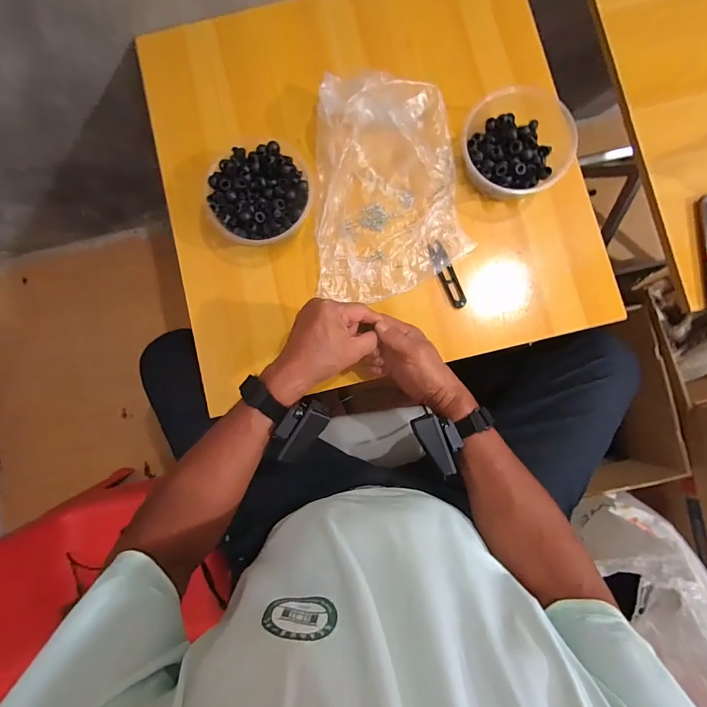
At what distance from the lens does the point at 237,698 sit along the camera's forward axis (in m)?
0.19

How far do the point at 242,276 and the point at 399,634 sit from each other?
452 millimetres

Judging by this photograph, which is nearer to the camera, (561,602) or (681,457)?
(561,602)

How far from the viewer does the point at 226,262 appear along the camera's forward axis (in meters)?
0.52

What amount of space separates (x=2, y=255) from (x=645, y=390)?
65.55 inches

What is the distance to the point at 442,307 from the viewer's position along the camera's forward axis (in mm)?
508

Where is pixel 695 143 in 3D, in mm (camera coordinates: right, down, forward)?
(513, -316, 537)

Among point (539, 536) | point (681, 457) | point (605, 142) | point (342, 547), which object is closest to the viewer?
point (342, 547)

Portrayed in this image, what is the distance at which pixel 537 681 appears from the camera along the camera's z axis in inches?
8.30

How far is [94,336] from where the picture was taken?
40.36 inches

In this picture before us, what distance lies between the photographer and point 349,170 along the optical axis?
0.50 metres

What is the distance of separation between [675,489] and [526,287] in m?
0.65

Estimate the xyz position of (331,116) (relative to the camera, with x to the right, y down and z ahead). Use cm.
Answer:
(-3.0, -31.3, 47.2)

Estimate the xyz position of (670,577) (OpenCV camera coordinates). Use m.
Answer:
(0.358, 0.252, 0.403)

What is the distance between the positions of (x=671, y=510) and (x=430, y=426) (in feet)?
2.50

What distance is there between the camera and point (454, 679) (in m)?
0.20

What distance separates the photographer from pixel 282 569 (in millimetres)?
306

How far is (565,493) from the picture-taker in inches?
19.53

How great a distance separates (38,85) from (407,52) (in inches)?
24.37

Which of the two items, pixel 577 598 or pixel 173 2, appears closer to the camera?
pixel 577 598

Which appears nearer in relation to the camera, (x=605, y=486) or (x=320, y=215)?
(x=320, y=215)

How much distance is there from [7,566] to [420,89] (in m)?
0.99

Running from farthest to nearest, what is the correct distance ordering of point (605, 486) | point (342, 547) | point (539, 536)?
1. point (605, 486)
2. point (539, 536)
3. point (342, 547)
